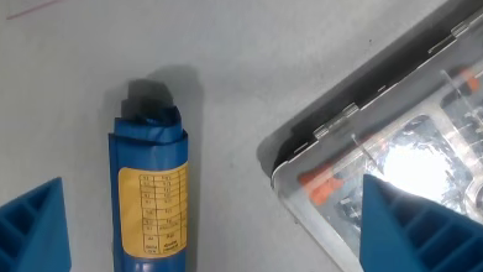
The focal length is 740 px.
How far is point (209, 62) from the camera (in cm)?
36.5
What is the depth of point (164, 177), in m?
0.358
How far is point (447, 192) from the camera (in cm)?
37.7
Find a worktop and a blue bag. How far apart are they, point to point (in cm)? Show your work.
Worktop: at (314, 42), depth: about 36.3 cm
Blue bag: at (151, 257), depth: about 37.9 cm
Difference in the image plane: about 13.3 cm
Depth difference = 37.9 - 36.3 = 1.6 cm
Total distance = sqrt(difference in the image plane^2 + depth difference^2) = sqrt(13.3^2 + 1.6^2) = 13.4 cm
